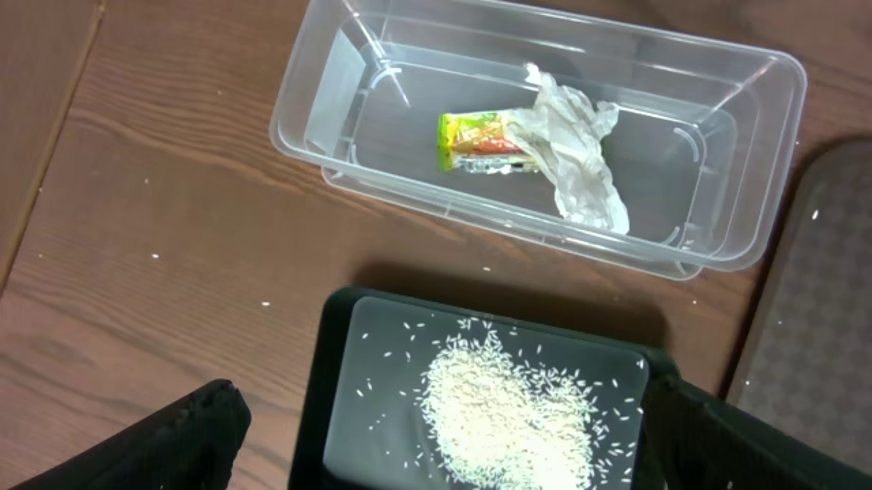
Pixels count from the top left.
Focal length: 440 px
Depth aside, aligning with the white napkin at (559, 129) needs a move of 8.7 cm to the right and 0.7 cm up.
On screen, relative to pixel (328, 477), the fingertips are higher.
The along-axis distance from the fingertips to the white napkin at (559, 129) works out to 25.3 cm.
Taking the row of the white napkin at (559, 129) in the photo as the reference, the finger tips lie below it.
